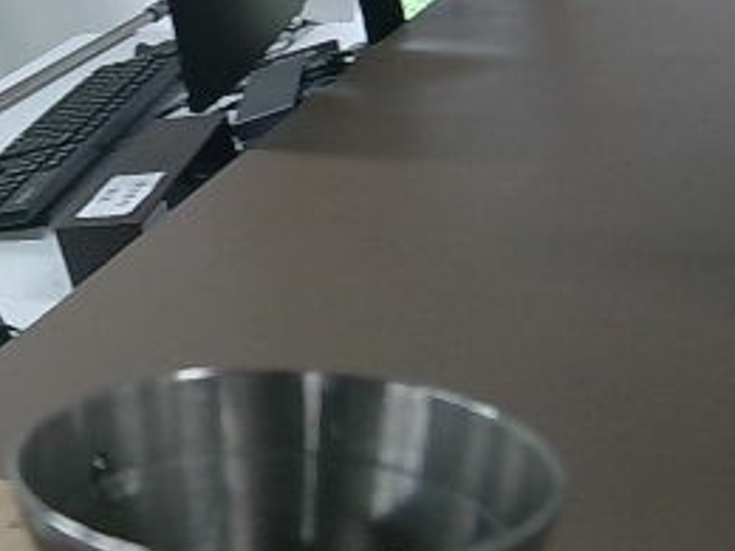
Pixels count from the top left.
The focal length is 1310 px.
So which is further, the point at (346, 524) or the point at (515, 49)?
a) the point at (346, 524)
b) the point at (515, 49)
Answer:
b
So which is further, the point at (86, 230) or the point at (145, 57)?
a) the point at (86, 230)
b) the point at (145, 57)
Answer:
b
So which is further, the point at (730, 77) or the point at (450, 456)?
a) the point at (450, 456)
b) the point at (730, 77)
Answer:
b
